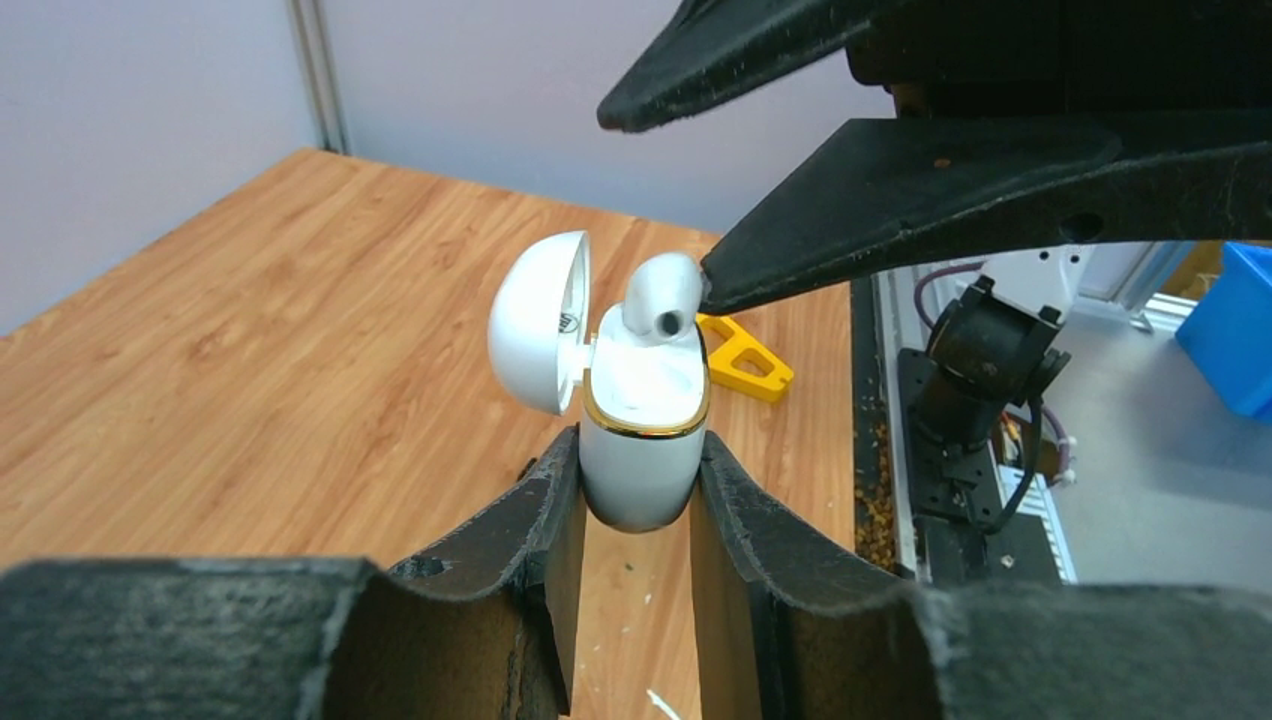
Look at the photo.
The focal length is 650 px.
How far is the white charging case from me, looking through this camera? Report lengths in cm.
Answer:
11.2 cm
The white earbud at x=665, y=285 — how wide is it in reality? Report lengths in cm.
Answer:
1.4 cm
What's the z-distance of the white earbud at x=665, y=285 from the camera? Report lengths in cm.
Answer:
12.6 cm
